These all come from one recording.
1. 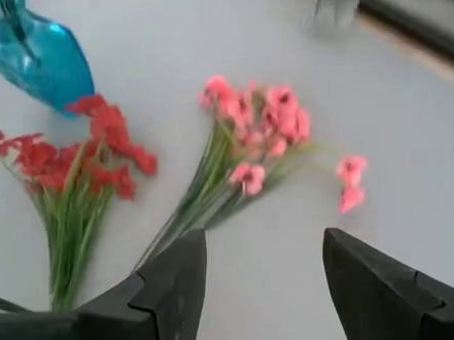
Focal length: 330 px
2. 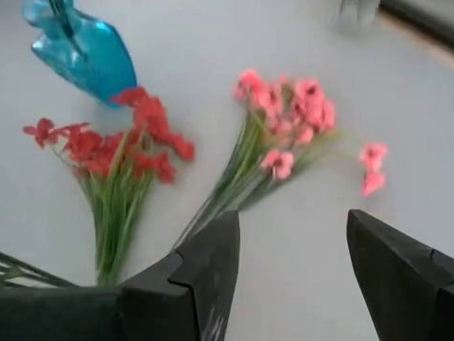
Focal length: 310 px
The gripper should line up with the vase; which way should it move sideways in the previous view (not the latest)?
Left.
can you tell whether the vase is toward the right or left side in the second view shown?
Left.
